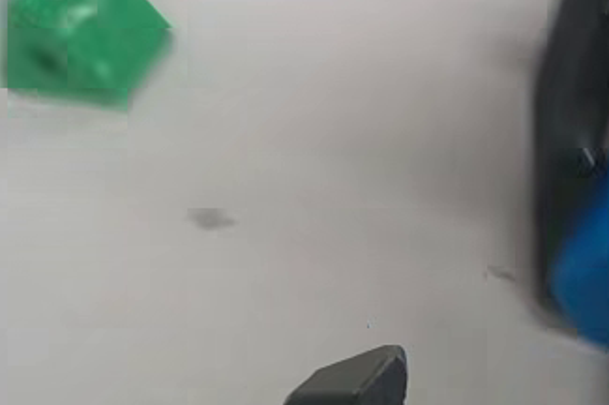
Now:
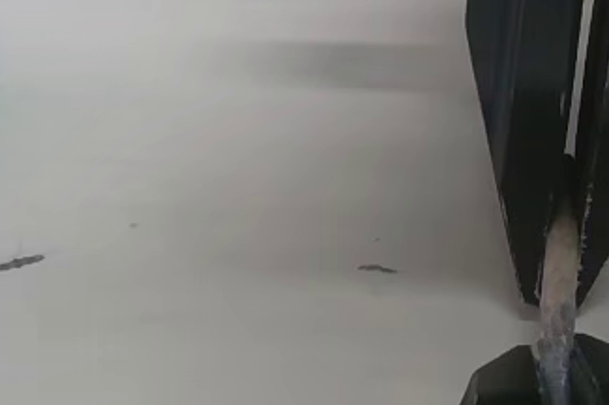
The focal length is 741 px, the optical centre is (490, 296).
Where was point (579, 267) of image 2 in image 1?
moved
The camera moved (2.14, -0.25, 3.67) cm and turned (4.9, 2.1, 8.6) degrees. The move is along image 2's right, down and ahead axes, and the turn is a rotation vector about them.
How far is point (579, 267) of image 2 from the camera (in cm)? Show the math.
Same point in image 1: it moved, so can't triangulate
Depth ≈ 11.1 cm
